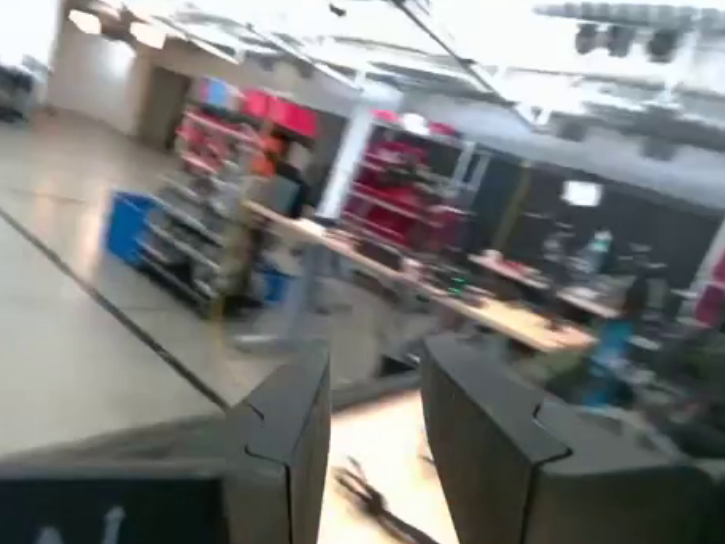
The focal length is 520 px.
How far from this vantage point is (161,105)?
5.417 meters

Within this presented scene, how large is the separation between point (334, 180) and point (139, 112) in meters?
2.328

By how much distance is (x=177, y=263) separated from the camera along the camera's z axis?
11.448 feet

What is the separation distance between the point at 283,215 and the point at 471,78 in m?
2.574

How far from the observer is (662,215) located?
401.5cm

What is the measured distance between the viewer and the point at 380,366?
1.496m

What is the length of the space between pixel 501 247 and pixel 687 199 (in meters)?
1.398

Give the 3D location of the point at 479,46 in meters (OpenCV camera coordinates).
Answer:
(0.939, -1.825, 4.229)

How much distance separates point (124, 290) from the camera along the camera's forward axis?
321.0 cm

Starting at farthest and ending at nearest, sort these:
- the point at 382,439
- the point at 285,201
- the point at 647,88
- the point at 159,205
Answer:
the point at 647,88 > the point at 159,205 > the point at 285,201 > the point at 382,439

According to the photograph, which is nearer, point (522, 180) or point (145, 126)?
point (522, 180)

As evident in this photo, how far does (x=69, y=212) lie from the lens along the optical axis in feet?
14.347

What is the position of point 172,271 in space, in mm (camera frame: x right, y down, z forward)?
(-1302, -6, 3445)

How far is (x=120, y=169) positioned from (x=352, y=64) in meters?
2.693

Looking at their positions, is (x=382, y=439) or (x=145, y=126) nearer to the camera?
(x=382, y=439)

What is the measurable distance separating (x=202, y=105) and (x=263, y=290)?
1.338 metres

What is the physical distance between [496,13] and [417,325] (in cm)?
260.8

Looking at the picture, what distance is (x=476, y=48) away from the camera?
424.9 cm

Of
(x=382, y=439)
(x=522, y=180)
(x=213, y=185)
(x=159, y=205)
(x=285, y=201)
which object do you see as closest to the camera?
(x=382, y=439)

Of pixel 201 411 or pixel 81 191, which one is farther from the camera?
pixel 81 191

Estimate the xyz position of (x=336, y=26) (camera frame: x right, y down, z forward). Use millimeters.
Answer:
(-249, -2262, 4725)

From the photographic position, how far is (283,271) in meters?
3.859

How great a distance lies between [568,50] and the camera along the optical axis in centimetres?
397.9
